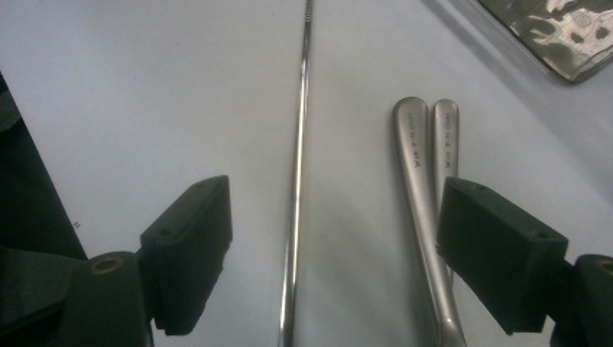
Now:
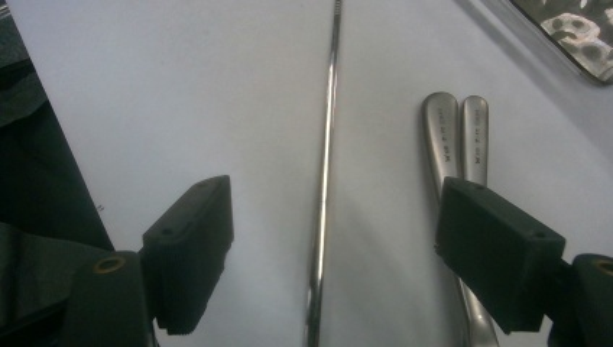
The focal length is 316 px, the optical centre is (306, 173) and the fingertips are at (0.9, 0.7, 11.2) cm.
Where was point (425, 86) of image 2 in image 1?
[396, 91]
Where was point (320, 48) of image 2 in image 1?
[291, 57]
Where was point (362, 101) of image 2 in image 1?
[333, 109]
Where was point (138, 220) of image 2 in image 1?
[115, 235]
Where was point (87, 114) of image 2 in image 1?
[61, 132]
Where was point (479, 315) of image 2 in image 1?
[448, 319]
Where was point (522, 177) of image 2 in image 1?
[493, 179]
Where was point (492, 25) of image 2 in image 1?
[462, 27]
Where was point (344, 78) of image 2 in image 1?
[315, 87]
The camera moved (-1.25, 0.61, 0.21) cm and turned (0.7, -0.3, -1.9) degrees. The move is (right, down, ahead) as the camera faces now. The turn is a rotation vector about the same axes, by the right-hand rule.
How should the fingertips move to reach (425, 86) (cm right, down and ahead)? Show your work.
In image 1: (396, 91)
Lens distortion: small
Corrected for the turn = (396, 91) rotated by (-0.7, 0.3, 1.9) degrees = (400, 98)
Parallax in x = 400 - 425 = -25 px
Pixels from centre = 400 - 306 = 94 px
Depth = (focal length * move right - pixels from centre * move ahead) / parallax = (316 * (-1.25) - 94 * 0.21) / (-25) = (-395 - 19.74) / (-25) = -414.74 / (-25) = 16.6 cm
Right of the camera = (x - centre x) * depth / focal length = (425 - 306) * 16.6 / 316 = 6.3 cm
Down from the camera = (y - centre y) * depth / focal length = (86 - 173) * 16.6 / 316 = -4.6 cm
From the fingertips = (right, down, depth) - fingertips = (6.3, -4.6, 16.6) - (0.9, 0.7, 11.2) = (5.4, -5.3, 5.4) cm
If I closed now, would that point be between the fingertips? no
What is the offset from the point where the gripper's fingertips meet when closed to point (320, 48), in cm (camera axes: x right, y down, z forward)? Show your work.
In image 1: (291, 57)
Lens distortion: small
Corrected for the turn = (291, 57) rotated by (-0.7, 0.3, 1.9) degrees = (296, 61)
Parallax in x = 296 - 320 = -24 px
Pixels from centre = 296 - 306 = -10 px
Depth = (focal length * move right - pixels from centre * move ahead) / parallax = (316 * (-1.25) - (-10) * 0.21) / (-24) = (-395 - (-2.1)) / (-24) = -392.9 / (-24) = 16.4 cm
Right of the camera = (x - centre x) * depth / focal length = (320 - 306) * 16.4 / 316 = 0.7 cm
Down from the camera = (y - centre y) * depth / focal length = (48 - 173) * 16.4 / 316 = -6.5 cm
From the fingertips = (right, down, depth) - fingertips = (0.7, -6.5, 16.4) - (0.9, 0.7, 11.2) = (-0.2, -7.2, 5.2) cm
If I closed now, would that point be between the fingertips? no
